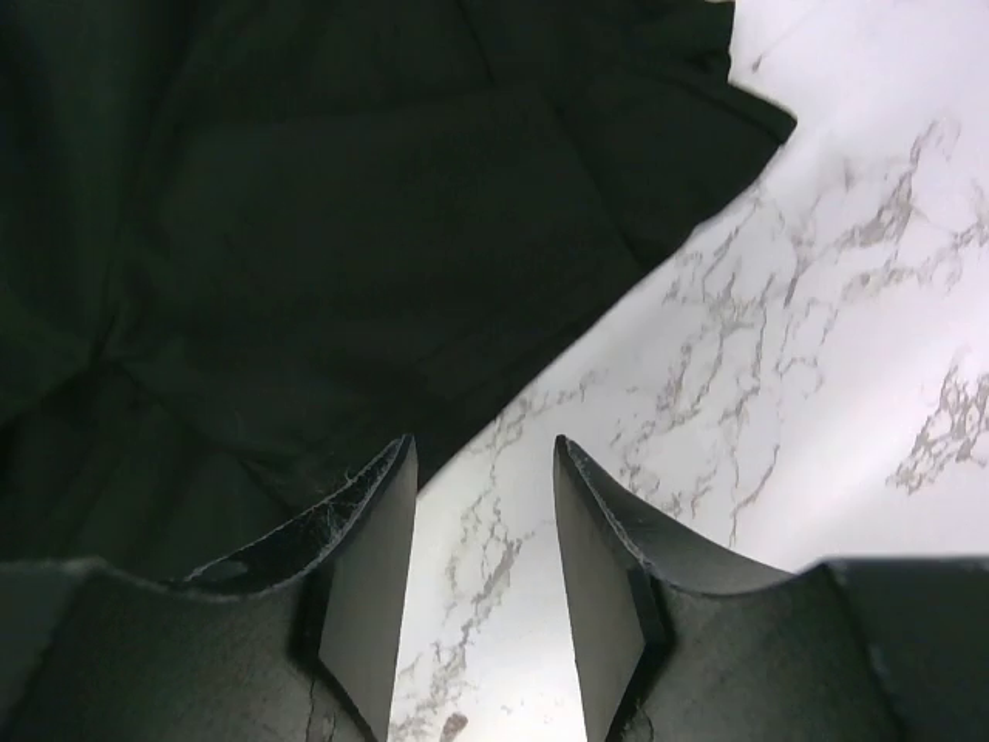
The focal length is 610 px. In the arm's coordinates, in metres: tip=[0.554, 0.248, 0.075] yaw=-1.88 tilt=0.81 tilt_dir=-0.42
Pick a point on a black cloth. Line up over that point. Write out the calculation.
Black cloth: pixel (306, 228)
Going straight down, the gripper lands at: (468, 426)
Error right in the image ~ -0.049 m
Error up in the image ~ 0.062 m
Image right, in the arm's axes = (cos(yaw), sin(yaw)) = (cos(-1.88), sin(-1.88)) = (-0.304, -0.953)
Image up, in the arm's axes = (-sin(yaw), cos(yaw)) = (0.953, -0.304)
Move = error right * image right + error up * image up = -0.049 * (-0.304, -0.953) + 0.062 * (0.953, -0.304) = (0.074, 0.028) m
New position = tip + move = (0.554, 0.248) + (0.074, 0.028) = (0.628, 0.276) m
Distance to move = sqrt(0.074**2 + 0.028**2) = 0.079 m
Lined up before moving (within 0.02 m)? 0.079 >= 0.02, so no
